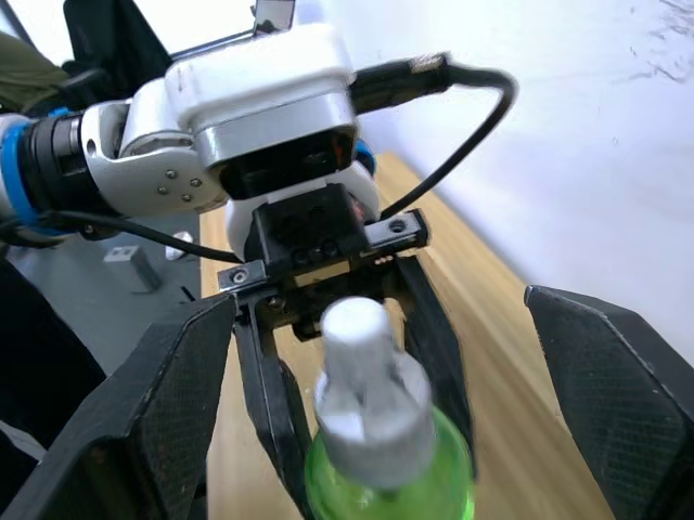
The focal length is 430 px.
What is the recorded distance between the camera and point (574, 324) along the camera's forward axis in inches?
3.29

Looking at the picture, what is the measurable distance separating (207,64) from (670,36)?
226 millimetres

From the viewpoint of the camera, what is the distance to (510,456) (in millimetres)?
254

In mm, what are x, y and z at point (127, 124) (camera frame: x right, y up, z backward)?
(-112, 70, -208)

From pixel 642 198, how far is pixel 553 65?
4.29 inches

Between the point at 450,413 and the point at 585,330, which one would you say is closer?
the point at 585,330

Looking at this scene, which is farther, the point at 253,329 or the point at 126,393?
the point at 253,329

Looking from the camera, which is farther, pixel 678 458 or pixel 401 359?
pixel 401 359

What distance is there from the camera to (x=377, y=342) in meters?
0.09

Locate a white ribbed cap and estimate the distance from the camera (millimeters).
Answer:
(363, 394), 90 millimeters

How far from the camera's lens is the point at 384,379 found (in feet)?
0.30

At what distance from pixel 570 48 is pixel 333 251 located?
0.23 metres

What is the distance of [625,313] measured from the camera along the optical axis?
7.6 cm

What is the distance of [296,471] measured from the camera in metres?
0.12

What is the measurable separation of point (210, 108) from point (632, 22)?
0.24 meters

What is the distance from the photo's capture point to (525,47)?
307 mm

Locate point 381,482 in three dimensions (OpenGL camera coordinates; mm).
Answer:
(7, -50, -95)

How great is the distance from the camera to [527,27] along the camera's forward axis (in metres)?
0.30
